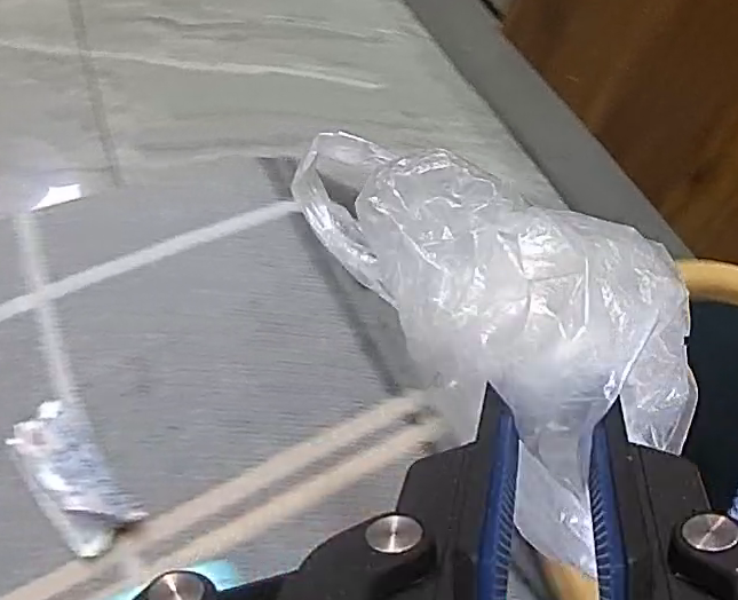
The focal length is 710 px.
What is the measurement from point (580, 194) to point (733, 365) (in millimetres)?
368

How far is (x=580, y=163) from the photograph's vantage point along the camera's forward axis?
705 millimetres

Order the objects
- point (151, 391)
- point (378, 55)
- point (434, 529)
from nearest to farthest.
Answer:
point (434, 529), point (151, 391), point (378, 55)

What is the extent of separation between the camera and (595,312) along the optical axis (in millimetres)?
106

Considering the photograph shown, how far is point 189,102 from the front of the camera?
2.374ft

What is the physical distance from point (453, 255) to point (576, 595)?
17.7cm

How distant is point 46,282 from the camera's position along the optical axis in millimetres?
305

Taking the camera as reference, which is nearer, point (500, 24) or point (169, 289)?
point (169, 289)

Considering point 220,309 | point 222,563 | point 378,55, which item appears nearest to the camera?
point 222,563

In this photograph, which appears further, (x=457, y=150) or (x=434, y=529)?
(x=457, y=150)

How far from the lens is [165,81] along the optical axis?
0.733 meters

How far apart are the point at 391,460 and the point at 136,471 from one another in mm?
106

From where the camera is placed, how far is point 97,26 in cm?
75.9

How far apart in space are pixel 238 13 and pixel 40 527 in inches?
28.74

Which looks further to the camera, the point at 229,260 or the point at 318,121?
the point at 318,121

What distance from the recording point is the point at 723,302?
35.8cm

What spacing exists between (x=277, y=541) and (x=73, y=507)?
0.263 ft

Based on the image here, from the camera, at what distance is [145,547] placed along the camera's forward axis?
0.825 feet

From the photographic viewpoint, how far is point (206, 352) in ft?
1.000

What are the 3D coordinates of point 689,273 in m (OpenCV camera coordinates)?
(0.170, -0.013, 0.348)

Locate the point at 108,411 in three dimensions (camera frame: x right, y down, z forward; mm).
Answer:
(-111, 47, 280)

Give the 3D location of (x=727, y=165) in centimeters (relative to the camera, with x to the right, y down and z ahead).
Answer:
(30.5, -11.5, 54.2)
